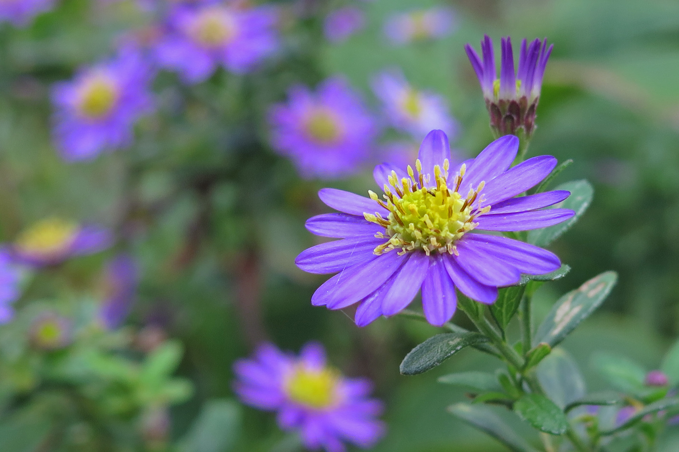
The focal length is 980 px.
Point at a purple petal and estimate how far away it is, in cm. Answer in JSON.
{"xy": [517, 253], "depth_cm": 11.5}
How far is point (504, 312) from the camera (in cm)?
12.0
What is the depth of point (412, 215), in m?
0.129
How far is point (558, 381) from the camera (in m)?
0.147
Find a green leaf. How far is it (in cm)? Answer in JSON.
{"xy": [437, 351], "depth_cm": 11.3}
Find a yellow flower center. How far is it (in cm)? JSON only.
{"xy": [425, 212], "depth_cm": 12.9}
